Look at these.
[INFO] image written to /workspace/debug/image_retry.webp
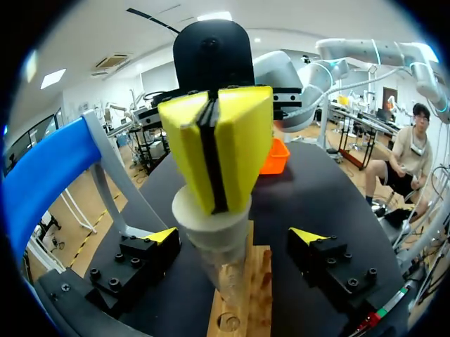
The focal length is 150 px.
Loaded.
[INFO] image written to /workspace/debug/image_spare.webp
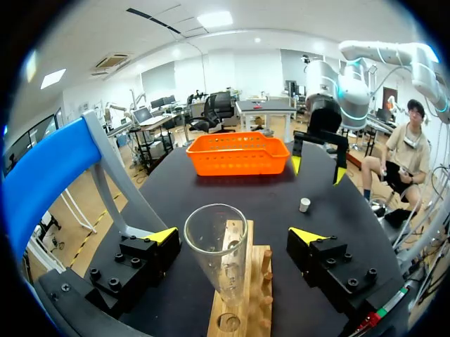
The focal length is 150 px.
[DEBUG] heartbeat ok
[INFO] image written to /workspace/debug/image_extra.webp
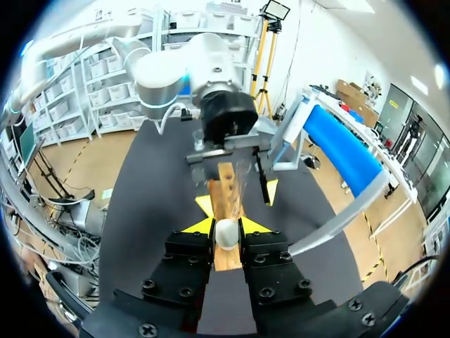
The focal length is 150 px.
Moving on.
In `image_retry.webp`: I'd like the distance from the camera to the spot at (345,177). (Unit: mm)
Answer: 388 millimeters
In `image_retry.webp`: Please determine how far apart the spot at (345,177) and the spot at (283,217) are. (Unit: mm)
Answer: 291 millimeters
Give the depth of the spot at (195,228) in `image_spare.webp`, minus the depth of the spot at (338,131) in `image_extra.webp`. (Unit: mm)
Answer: -122 millimeters
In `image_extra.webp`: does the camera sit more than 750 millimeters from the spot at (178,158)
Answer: no
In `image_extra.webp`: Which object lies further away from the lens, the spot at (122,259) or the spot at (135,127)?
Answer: the spot at (135,127)
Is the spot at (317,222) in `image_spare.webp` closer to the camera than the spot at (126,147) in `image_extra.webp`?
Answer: yes
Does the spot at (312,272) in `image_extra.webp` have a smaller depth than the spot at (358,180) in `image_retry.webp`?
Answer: yes
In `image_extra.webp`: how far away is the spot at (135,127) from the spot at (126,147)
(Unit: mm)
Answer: 281 millimeters
